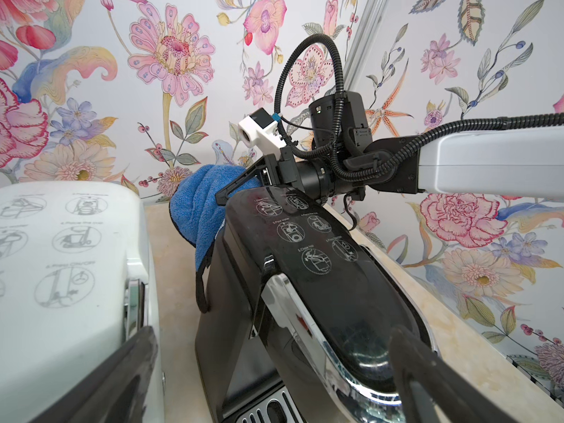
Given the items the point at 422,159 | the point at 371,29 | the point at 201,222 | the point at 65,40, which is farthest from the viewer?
the point at 371,29

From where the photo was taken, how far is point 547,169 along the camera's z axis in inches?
7.80

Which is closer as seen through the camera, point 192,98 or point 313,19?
point 192,98

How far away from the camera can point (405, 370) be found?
0.290ft

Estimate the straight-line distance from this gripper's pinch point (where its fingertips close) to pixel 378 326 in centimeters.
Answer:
8.3

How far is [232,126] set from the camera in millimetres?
572

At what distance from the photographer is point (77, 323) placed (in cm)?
10.1

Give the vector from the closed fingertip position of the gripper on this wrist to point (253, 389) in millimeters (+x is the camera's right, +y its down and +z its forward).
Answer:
(-31, 150, 189)

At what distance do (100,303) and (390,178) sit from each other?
0.271 meters

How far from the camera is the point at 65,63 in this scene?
33.9 cm

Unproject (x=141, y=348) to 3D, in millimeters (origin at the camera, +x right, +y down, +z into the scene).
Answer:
(-50, 45, 83)

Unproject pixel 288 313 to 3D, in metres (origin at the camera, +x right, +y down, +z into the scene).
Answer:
(0.004, 0.062, 0.157)

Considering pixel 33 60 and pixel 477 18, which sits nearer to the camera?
pixel 33 60

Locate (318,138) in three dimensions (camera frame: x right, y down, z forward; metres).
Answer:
(0.049, -0.094, 0.325)

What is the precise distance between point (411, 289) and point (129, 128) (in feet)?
2.216

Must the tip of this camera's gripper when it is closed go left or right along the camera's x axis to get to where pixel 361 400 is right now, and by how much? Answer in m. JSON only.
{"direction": "right", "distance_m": 0.043}

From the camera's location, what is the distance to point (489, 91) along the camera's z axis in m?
0.496

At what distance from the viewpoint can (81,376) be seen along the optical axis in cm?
9.6

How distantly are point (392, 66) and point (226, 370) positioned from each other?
721mm

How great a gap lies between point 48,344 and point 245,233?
0.121 m

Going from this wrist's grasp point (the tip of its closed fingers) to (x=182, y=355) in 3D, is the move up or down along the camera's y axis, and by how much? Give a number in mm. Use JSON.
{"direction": "down", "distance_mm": 131}

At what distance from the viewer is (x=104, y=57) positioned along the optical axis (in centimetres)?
36.3

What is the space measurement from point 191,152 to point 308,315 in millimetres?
492

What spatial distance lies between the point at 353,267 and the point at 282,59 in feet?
1.759

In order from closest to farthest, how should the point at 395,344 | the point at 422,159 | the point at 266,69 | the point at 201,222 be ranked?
the point at 395,344 → the point at 422,159 → the point at 201,222 → the point at 266,69

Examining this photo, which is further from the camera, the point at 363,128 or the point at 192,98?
the point at 192,98

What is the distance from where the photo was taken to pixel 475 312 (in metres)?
0.576
